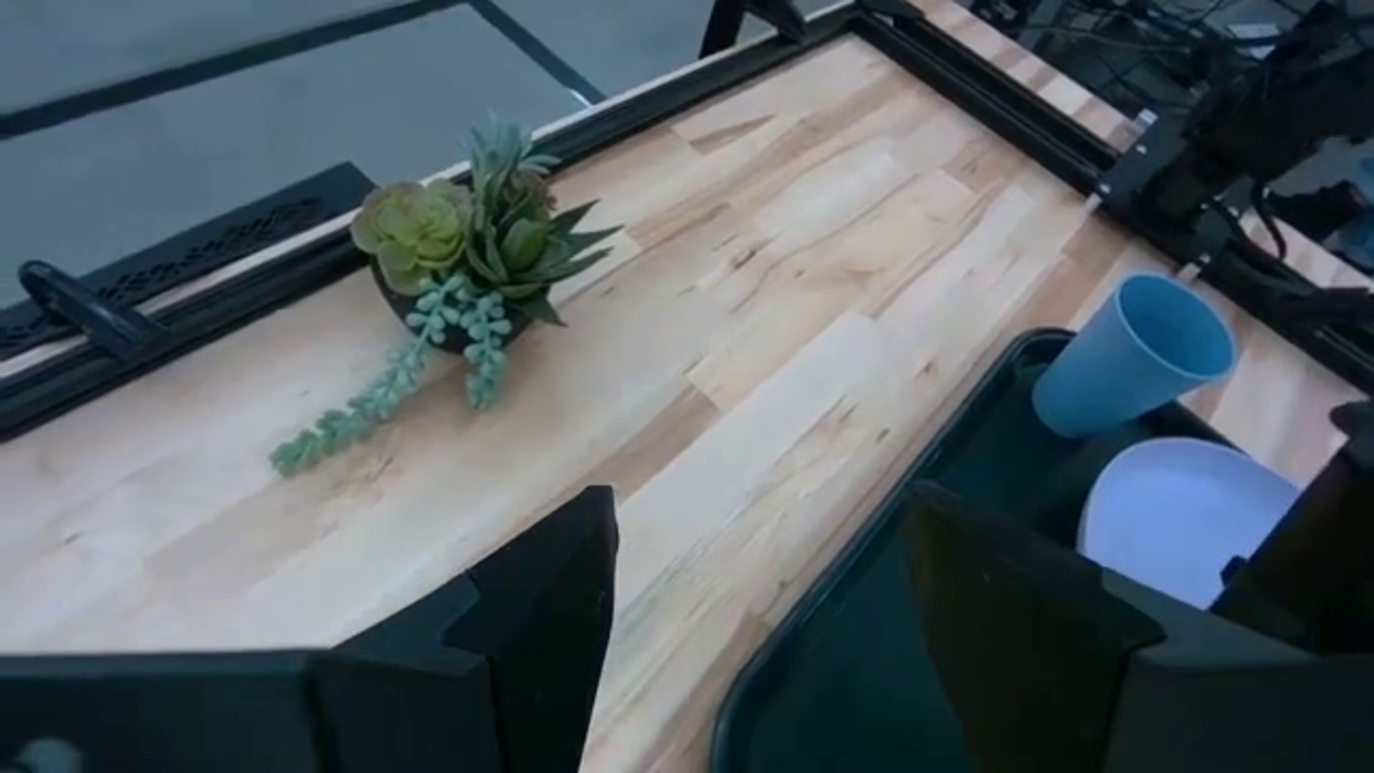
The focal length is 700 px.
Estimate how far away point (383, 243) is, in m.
0.368
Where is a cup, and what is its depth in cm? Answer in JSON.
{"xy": [1128, 363], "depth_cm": 42.9}
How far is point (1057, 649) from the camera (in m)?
0.067
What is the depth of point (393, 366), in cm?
38.3
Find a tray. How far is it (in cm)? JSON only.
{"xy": [838, 707], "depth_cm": 36.6}
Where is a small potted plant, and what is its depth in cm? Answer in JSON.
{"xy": [475, 248], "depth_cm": 36.3}
